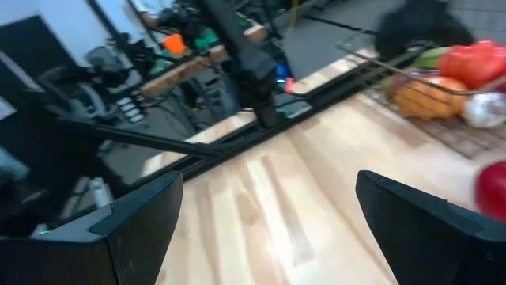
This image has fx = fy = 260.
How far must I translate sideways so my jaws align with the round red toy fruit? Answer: right by 220 millimetres
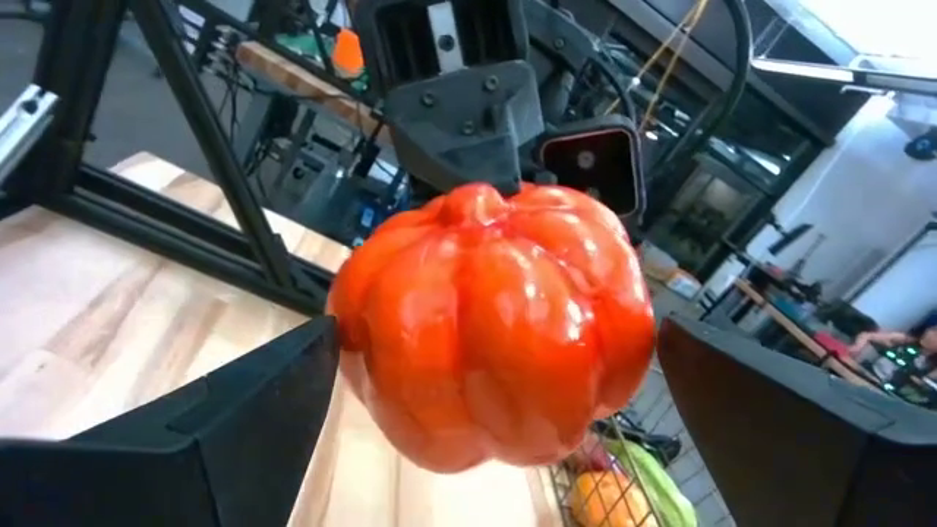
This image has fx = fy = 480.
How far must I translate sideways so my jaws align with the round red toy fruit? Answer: left by 6 millimetres
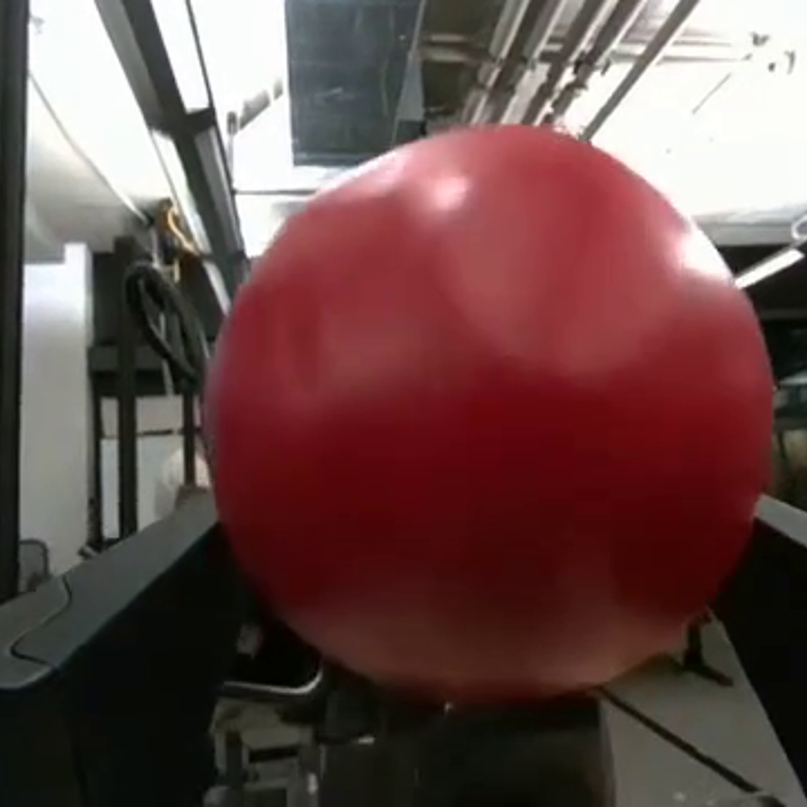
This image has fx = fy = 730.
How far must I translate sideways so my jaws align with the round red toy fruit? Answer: left by 4 millimetres
